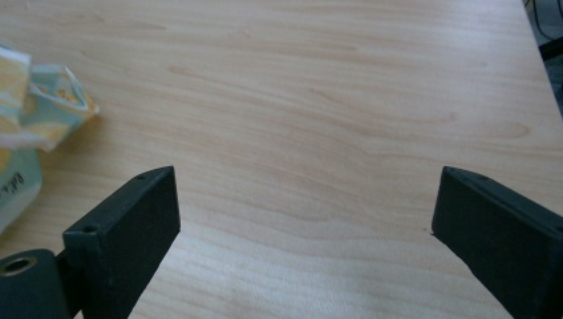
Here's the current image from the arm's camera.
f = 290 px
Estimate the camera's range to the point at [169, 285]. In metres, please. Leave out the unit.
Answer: 0.136
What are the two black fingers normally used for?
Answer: Gripping and holding objects
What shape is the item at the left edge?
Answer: Irregular and crumpled
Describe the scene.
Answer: A mostly bare, light wood-grain tabletop is seen between two dark gripper fingers. A crumpled item in pale blue, yellow and white, which looks like packaging, is partly visible at the left edge. In the top right corner, past the table's edge, there is a dark area with what looks like a thin cable.
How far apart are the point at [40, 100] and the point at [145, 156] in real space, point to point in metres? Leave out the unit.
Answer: 0.071
